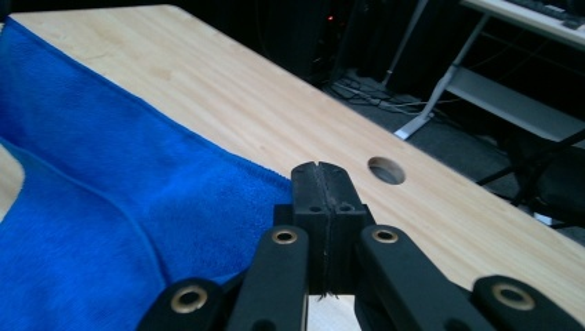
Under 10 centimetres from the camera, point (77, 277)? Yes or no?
no

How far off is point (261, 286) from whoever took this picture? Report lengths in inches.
about 2.1 inches

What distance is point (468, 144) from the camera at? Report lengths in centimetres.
about 186.3 centimetres

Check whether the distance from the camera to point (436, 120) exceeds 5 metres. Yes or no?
no

